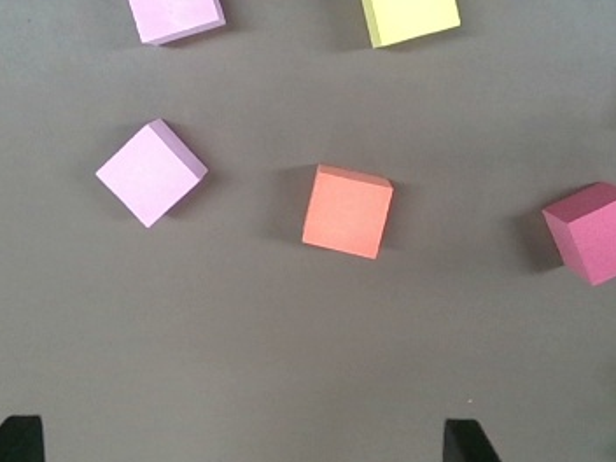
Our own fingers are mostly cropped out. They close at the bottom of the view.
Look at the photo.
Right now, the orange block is 15 inches from the gripper tips.
